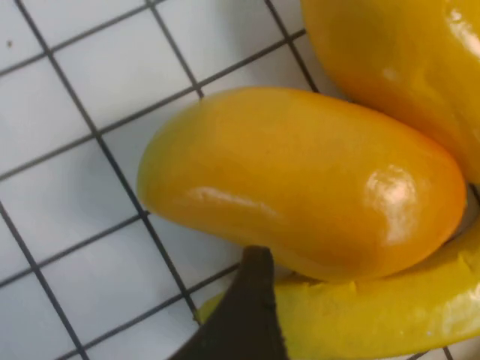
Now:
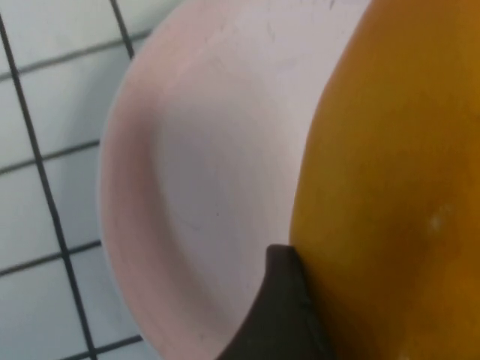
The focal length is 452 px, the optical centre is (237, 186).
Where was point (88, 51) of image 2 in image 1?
out of view
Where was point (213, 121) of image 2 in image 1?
out of view
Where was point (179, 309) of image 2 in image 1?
out of view
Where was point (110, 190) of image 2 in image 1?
out of view
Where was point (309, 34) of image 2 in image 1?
out of view
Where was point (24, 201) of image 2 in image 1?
out of view
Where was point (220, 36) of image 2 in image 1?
out of view
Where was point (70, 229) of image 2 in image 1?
out of view
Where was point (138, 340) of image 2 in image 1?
out of view
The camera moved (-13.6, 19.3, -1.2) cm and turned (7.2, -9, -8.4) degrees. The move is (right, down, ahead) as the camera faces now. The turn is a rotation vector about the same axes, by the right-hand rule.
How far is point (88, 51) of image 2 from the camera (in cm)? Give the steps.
Same point in image 1: out of view, so can't triangulate
Estimated depth ≈ 19.8 cm
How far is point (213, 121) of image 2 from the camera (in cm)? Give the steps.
Same point in image 1: out of view, so can't triangulate
Estimated depth ≈ 18.8 cm
